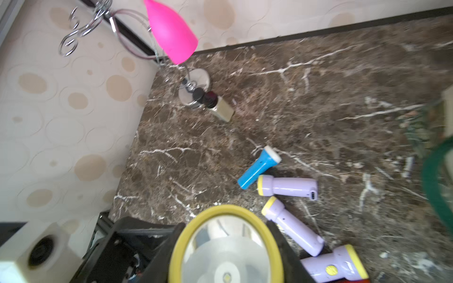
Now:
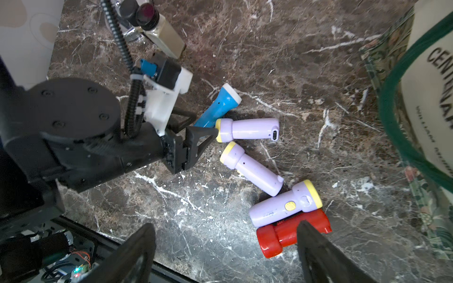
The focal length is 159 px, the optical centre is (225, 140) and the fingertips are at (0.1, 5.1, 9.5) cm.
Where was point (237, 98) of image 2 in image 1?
[277, 158]
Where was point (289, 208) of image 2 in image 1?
[330, 272]
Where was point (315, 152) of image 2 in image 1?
[358, 216]
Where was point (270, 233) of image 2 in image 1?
out of view
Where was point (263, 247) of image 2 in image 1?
out of view
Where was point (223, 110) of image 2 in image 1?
[265, 167]
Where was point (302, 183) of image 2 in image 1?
[343, 247]
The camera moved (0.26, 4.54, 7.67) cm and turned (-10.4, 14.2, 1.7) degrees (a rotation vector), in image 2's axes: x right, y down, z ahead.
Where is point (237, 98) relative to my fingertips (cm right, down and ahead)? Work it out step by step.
Same point in image 1: (277, 158)
Lens distortion: small, but non-square pixels can throw off triangulation
Depth by eye ≈ 30.5 cm
Right of the camera ≈ 2.3 cm
Down from the camera ≈ -7.6 cm
Offset = (right, down, depth) − fingertips = (2.3, -7.6, 30.5) − (0.1, 5.1, 9.5) = (2.2, -12.7, 21.0) cm
Between the fingers? no
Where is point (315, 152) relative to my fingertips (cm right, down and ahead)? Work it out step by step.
Same point in image 1: (358, 216)
Lens distortion: small, but non-square pixels can throw off triangulation
Depth by eye ≈ 29.8 cm
Right of the camera = (x − centre x) × depth ÷ focal length = (315 − 225) × 29.8 ÷ 159 = 16.9 cm
Down from the camera = (y − centre y) × depth ÷ focal length = (152 − 140) × 29.8 ÷ 159 = 2.2 cm
Offset = (right, down, depth) − fingertips = (16.9, 2.2, 29.8) − (0.1, 5.1, 9.5) = (16.8, -2.9, 20.3) cm
Between the fingers? no
